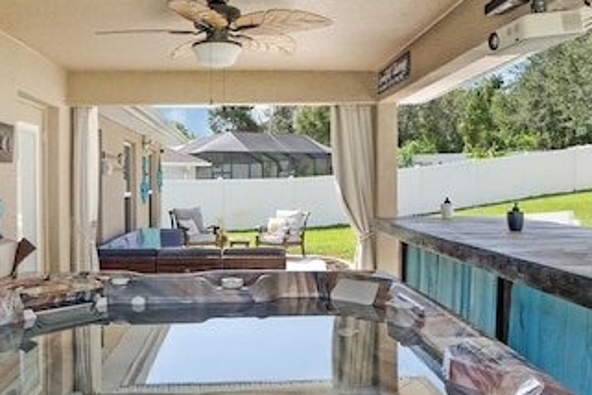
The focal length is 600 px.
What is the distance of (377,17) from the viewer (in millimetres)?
4399

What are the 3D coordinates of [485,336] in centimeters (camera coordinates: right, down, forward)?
(71, 53, 235)

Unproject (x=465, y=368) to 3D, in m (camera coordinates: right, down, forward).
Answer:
(0.58, 0.59, 2.15)

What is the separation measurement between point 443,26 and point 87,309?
125 inches

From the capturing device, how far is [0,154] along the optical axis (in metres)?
4.32

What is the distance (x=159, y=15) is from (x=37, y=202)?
251cm

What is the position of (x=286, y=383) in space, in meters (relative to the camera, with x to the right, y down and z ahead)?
(-0.05, 0.87, 2.84)

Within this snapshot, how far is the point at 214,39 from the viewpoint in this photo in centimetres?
353

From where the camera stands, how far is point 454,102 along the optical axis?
2475 centimetres

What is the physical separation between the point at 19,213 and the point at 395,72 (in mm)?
3702

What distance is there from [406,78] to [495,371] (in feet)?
12.6

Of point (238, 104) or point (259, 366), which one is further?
point (238, 104)

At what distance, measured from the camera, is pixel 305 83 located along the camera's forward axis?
21.5 ft

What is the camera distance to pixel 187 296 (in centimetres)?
375

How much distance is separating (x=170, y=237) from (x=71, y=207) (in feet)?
9.31

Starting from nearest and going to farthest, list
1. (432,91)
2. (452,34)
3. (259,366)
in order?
1. (259,366)
2. (452,34)
3. (432,91)

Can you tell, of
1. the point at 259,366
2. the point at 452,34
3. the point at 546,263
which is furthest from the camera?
the point at 452,34

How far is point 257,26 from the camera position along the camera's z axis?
11.4ft

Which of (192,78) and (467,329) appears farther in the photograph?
(192,78)

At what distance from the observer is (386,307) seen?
346 centimetres

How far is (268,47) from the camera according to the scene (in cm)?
398

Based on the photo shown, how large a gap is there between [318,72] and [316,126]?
1942cm
